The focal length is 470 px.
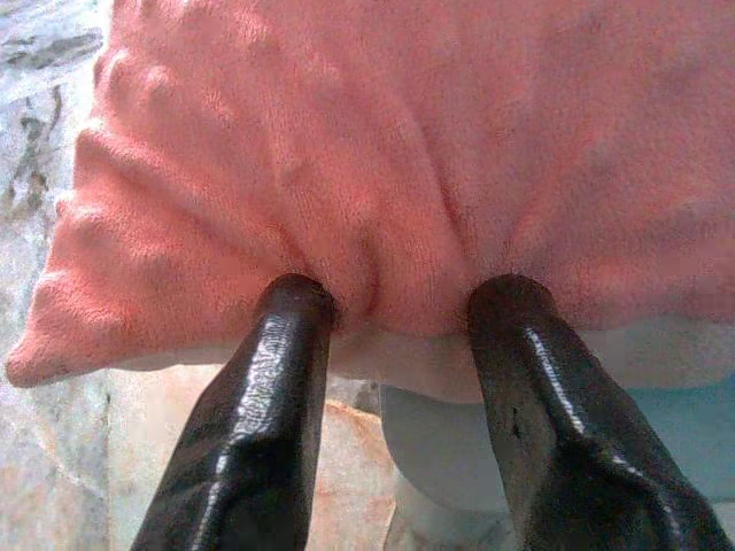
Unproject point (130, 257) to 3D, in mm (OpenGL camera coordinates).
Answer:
(-56, 5, -108)

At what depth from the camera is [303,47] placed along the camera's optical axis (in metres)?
0.092

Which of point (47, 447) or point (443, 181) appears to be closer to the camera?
point (443, 181)

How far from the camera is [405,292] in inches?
3.67

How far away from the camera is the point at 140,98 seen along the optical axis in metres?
0.114

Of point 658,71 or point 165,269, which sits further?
point 165,269

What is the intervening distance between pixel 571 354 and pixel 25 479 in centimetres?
61.0

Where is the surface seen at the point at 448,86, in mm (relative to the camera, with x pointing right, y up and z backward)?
(14, 36, -87)

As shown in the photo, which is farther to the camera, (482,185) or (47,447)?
(47,447)

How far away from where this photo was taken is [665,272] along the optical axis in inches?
3.59

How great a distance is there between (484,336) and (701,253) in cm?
4.7

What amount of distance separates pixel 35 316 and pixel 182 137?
0.182 ft

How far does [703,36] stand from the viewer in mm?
79

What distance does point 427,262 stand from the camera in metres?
0.091

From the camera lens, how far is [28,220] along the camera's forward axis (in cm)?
65.3

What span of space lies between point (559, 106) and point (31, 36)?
1.098 metres

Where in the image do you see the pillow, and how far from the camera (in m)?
(379,150), 0.090 m

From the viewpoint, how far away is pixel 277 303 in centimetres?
8.4
